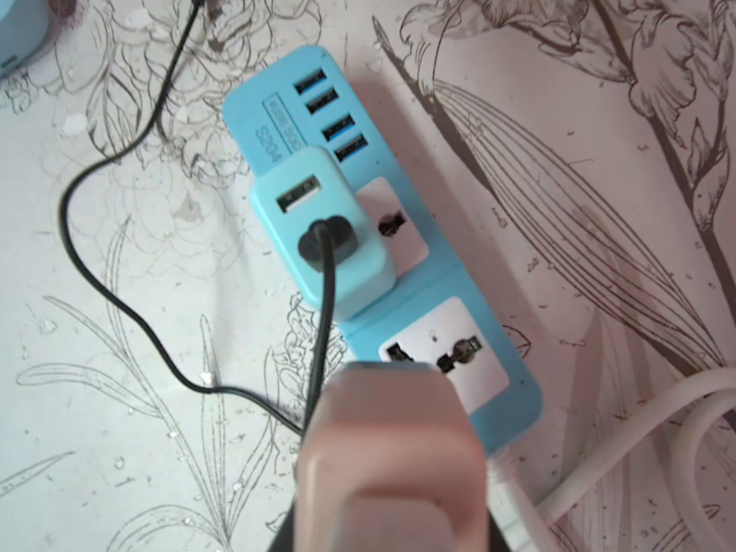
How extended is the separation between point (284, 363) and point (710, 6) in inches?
9.45

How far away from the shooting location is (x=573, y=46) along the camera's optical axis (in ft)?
0.664

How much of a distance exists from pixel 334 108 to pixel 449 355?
9.5cm

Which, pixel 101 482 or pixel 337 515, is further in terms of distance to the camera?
pixel 101 482

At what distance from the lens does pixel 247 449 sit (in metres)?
0.191

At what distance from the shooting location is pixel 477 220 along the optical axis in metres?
0.195

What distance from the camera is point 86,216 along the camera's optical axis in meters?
0.213

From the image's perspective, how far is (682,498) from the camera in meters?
0.161

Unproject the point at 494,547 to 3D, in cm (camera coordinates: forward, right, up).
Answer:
(7.8, 2.1, -4.2)

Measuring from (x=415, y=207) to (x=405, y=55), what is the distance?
84 mm

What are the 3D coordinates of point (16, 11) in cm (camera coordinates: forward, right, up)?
(20.9, -15.7, 11.1)

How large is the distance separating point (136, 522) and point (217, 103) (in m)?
0.169

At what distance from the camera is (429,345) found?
0.158m

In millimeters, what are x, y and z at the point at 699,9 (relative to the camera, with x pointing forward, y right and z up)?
(199, 150, 113)

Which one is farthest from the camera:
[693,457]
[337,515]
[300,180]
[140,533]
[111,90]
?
[111,90]

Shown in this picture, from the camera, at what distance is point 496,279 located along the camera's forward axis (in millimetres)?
190

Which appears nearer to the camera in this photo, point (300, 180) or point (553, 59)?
point (300, 180)

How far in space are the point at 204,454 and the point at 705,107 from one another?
0.826 ft

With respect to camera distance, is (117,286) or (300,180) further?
(117,286)

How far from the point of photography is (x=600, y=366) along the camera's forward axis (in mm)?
181

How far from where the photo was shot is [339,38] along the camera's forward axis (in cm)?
21.4

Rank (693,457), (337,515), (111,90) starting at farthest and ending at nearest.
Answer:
(111,90)
(693,457)
(337,515)

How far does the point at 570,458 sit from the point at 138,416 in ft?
0.568
